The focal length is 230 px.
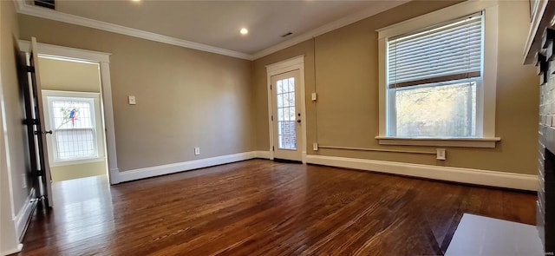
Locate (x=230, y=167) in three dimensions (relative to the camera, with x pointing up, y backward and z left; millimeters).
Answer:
(-720, -4227, 872)

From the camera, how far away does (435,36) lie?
9.02ft

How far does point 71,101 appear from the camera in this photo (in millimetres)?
5309

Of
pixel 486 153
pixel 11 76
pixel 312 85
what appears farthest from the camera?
pixel 312 85

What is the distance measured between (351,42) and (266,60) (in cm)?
192

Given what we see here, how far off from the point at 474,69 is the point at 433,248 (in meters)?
2.15

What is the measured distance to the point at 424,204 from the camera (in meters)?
2.05

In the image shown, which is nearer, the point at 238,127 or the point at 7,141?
the point at 7,141

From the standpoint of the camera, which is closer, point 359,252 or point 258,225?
point 359,252

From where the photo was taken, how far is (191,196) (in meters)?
2.56

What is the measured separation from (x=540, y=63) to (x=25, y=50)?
465cm

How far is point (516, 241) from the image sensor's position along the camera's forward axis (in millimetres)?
1395

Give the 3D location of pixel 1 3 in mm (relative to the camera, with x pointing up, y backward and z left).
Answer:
(1014, -1860, 2243)

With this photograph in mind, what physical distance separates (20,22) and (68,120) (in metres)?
3.38

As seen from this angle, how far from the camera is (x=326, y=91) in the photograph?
151 inches

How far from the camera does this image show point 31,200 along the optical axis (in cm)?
234

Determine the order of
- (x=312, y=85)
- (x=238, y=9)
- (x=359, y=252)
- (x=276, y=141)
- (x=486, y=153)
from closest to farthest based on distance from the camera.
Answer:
(x=359, y=252) → (x=486, y=153) → (x=238, y=9) → (x=312, y=85) → (x=276, y=141)

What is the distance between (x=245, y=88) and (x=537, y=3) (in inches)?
174

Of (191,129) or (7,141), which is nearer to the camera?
(7,141)

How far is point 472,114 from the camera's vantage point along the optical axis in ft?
8.36

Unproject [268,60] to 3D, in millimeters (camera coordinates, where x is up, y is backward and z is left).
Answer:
(1411, -4777, 190)

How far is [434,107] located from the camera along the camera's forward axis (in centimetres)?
280

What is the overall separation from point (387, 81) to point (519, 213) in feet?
6.27
